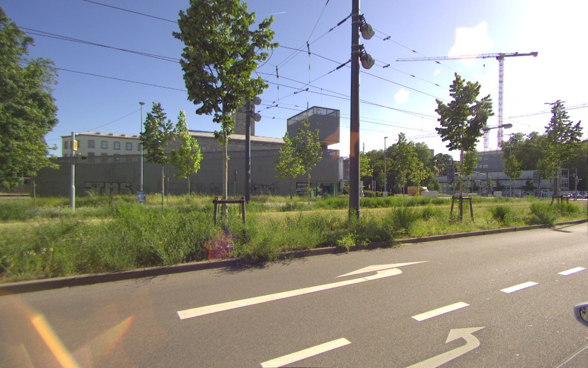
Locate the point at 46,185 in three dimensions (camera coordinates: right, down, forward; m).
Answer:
(-25.35, -0.10, 30.64)

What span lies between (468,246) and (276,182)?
3538 cm

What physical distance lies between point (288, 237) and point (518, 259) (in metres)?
4.82

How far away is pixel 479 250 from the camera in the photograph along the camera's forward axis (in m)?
7.08

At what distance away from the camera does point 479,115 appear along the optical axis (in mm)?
11304

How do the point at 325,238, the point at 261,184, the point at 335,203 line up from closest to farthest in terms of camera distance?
the point at 325,238 < the point at 335,203 < the point at 261,184

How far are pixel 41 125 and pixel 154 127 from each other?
1929 centimetres

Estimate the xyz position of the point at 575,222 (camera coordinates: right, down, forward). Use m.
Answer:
(11.94, 1.50, 12.90)

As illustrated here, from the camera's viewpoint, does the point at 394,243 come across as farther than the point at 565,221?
No

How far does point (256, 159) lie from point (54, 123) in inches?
852

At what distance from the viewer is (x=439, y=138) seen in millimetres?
12222

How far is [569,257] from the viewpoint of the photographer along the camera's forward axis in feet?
21.3

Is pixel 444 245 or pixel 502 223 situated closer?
pixel 444 245

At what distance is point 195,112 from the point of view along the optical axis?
664 centimetres

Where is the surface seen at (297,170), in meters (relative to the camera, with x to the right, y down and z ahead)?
(0.16, -1.78, 36.34)

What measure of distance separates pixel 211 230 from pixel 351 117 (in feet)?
21.4

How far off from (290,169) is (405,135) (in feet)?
50.7

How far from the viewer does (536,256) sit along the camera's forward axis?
6658 millimetres

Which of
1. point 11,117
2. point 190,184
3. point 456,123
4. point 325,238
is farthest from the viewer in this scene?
point 190,184

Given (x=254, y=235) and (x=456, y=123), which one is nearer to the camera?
(x=254, y=235)

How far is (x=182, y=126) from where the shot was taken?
30.5 metres

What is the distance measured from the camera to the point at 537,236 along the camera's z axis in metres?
9.24

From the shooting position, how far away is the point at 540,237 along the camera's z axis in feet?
30.2
